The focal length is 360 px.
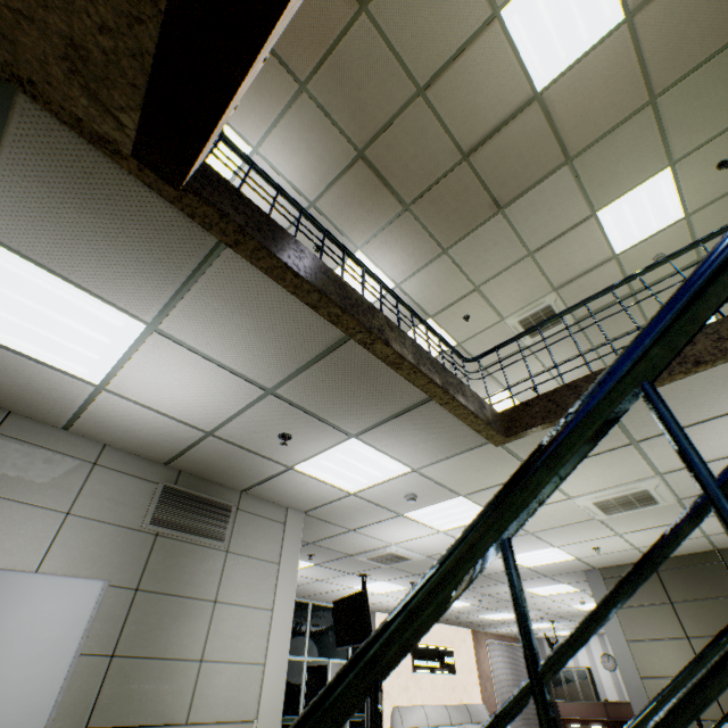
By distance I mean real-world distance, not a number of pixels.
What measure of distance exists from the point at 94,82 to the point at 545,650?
23.0 metres

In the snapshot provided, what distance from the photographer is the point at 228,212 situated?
73.7 inches

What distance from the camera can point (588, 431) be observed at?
0.58 meters

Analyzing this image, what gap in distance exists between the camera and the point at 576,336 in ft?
24.2

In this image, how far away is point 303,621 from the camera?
9766 millimetres

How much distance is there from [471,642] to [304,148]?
690 inches

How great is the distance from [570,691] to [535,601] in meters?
9.45

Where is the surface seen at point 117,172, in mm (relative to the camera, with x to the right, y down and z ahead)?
(-1204, -937, 1780)

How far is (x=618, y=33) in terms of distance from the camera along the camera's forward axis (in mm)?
3994

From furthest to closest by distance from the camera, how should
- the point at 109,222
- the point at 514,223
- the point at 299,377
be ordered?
the point at 514,223, the point at 299,377, the point at 109,222

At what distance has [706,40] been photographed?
403 cm

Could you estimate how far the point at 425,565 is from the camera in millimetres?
7328

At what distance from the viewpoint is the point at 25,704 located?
93.0 inches

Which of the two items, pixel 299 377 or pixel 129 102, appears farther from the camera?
pixel 299 377

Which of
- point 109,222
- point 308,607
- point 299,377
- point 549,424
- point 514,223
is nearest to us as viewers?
point 109,222

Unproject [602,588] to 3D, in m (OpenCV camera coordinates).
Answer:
(4.67, 4.40, 7.14)

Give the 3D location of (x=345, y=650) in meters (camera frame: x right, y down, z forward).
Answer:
(-0.53, 8.09, 10.29)

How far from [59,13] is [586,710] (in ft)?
63.4

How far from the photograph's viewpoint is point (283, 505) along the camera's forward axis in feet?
16.3

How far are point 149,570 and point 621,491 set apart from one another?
17.5ft

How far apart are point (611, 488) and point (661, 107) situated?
474 centimetres

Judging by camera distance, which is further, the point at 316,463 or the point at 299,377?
the point at 316,463

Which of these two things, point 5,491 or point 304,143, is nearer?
point 5,491
